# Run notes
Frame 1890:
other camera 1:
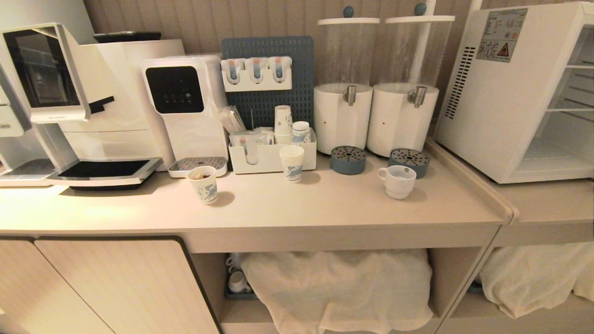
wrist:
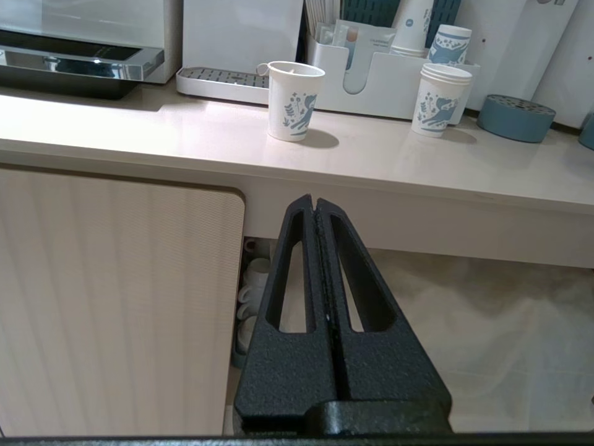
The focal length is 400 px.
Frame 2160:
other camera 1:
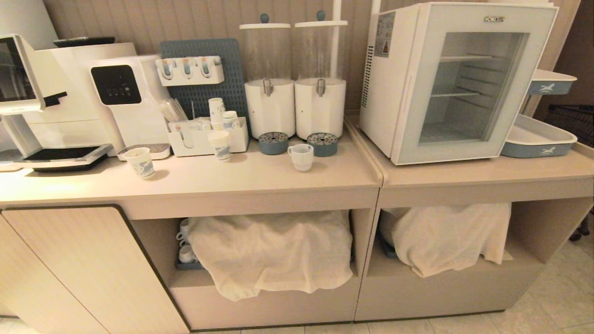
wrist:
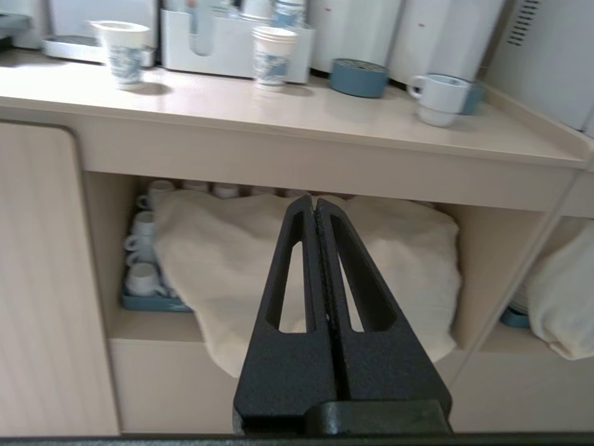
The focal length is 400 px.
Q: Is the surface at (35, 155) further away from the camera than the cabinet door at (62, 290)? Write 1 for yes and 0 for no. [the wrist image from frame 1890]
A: 0
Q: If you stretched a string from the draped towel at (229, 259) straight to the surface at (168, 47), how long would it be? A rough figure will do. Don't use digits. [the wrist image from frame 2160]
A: Forty-three centimetres
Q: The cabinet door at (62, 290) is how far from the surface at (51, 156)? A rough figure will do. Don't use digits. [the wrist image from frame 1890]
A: Twenty centimetres
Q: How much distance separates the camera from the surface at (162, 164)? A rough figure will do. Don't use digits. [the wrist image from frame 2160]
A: Sixty-two centimetres
